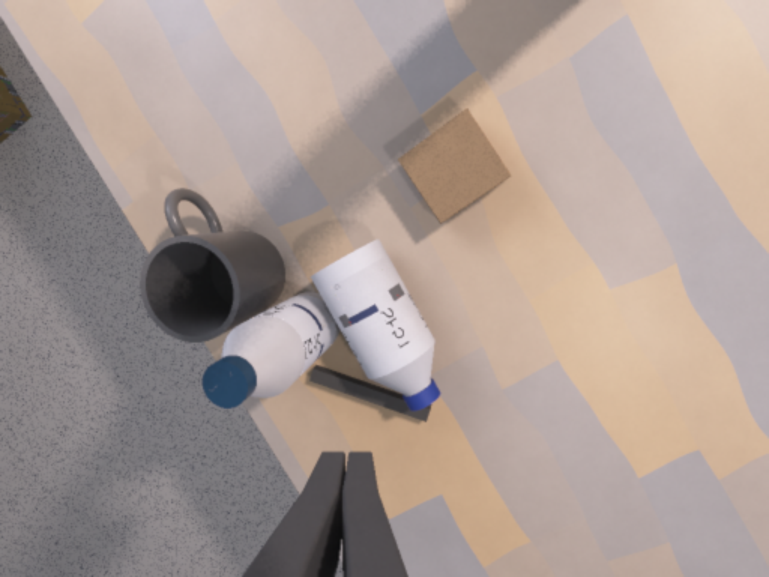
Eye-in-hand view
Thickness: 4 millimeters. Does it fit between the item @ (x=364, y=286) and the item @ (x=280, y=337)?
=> yes
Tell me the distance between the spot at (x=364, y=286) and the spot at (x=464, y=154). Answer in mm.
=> 127
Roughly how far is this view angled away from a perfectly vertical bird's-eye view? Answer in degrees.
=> 14
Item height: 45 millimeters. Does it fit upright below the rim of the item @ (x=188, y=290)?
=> yes
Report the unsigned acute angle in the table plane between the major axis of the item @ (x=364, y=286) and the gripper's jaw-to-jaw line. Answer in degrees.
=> 60
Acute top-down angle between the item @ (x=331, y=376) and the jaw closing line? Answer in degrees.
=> 16
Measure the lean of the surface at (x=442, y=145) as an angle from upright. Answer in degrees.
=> 90
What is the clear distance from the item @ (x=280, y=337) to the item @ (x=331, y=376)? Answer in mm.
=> 13
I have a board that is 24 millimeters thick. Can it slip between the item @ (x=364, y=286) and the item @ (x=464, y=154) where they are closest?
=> yes
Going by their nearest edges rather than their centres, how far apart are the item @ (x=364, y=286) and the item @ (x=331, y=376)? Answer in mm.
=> 13
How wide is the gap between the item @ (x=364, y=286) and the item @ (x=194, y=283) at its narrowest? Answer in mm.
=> 36
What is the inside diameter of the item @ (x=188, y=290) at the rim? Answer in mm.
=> 72
